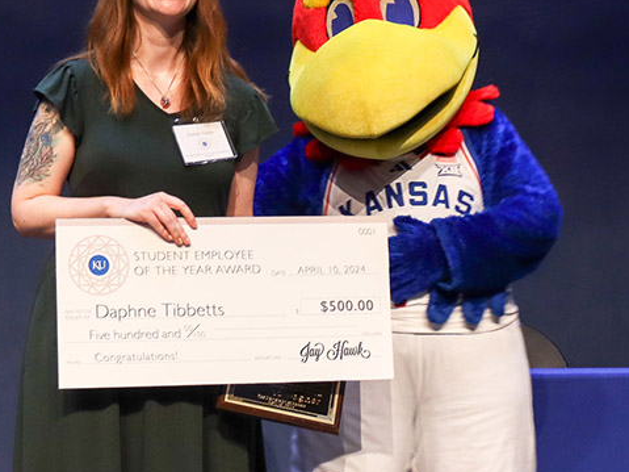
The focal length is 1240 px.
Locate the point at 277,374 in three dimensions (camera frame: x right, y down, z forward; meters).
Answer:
(-0.06, 0.23, 2.04)

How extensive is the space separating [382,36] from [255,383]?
2.25 feet

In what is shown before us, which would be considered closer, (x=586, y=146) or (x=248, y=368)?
(x=248, y=368)

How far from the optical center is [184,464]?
6.65ft

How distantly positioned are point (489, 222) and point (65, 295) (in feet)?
2.55

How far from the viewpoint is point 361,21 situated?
235 centimetres

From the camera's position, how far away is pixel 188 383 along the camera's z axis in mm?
2001

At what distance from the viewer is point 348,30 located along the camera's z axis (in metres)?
2.32

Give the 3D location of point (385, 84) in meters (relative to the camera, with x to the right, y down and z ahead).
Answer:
(0.13, -0.27, 2.23)

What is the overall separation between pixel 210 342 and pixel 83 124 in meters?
0.43

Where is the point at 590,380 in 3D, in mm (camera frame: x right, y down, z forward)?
(658, 346, 2985)

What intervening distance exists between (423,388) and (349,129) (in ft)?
1.64

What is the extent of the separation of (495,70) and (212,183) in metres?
2.53

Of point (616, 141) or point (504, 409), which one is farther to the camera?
point (616, 141)

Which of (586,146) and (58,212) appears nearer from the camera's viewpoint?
(58,212)

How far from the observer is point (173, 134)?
6.87 ft

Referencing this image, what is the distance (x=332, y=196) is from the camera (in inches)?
95.5

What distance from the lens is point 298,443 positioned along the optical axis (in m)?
2.36

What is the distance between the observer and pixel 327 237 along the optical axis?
2.09m

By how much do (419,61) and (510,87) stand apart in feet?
7.52

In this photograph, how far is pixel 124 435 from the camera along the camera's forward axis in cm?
204
